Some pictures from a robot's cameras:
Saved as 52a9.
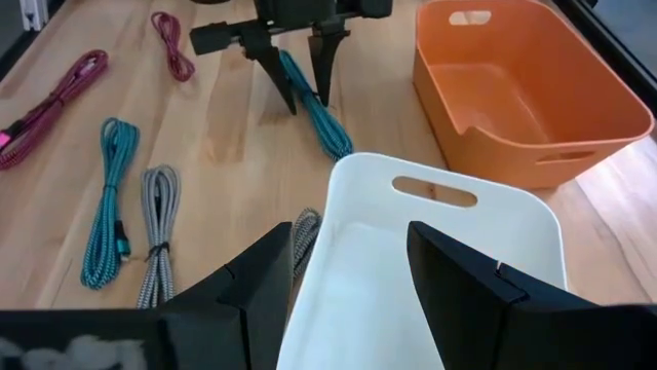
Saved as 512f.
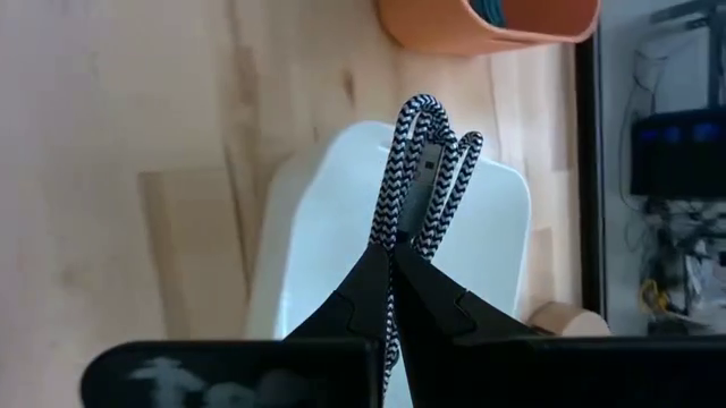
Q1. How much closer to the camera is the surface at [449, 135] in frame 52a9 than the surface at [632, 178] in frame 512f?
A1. 2015 mm

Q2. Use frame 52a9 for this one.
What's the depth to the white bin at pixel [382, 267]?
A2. 256 mm

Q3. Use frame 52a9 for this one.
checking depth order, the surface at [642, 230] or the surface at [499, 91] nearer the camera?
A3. the surface at [642, 230]

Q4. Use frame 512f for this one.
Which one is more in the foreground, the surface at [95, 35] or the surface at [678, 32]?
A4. the surface at [95, 35]

